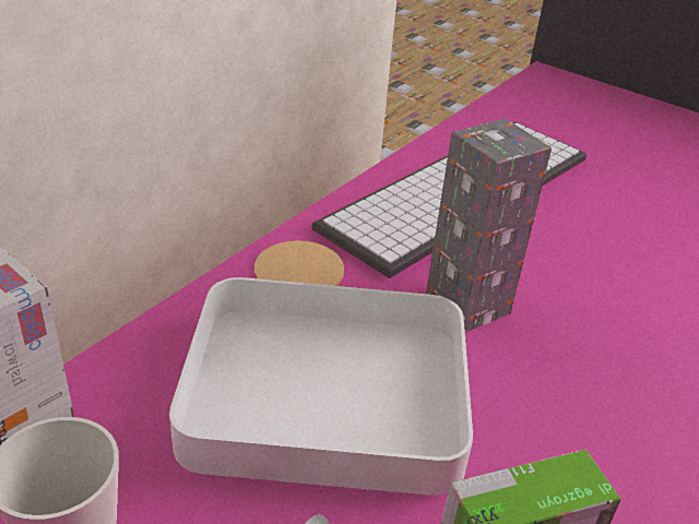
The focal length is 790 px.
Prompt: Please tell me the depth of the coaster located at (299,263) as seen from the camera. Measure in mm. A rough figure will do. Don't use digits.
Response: nine hundred eighteen millimetres

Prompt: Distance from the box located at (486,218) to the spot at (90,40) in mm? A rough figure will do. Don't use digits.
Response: six hundred nine millimetres

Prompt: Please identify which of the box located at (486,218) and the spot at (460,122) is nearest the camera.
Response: the box located at (486,218)

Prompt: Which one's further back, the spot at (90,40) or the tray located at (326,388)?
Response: the spot at (90,40)

